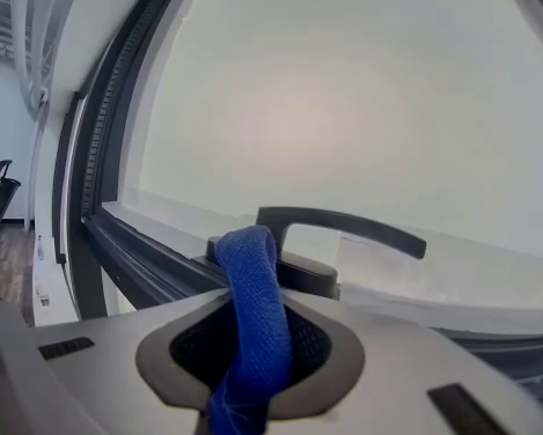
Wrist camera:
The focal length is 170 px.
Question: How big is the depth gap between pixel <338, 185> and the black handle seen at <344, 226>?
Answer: Approx. 2.8 centimetres.

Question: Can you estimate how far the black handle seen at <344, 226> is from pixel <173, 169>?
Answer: Approx. 24.4 centimetres.

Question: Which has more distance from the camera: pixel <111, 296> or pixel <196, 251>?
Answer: Pixel <111, 296>.

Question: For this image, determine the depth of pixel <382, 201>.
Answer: Approx. 12.9 centimetres.

